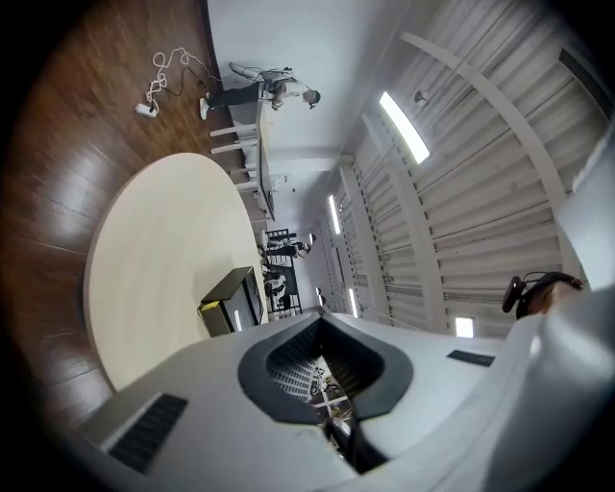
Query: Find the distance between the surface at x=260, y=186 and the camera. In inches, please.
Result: 58.9in.
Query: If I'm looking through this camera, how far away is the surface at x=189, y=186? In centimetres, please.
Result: The surface at x=189, y=186 sits about 27.6cm away.
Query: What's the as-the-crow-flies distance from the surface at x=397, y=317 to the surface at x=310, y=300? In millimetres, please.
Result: Approximately 2777mm.
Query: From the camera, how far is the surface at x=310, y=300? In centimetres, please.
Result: I'd say 463.3cm.
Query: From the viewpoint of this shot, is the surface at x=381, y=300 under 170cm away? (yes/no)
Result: no
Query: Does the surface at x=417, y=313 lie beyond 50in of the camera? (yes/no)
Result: yes
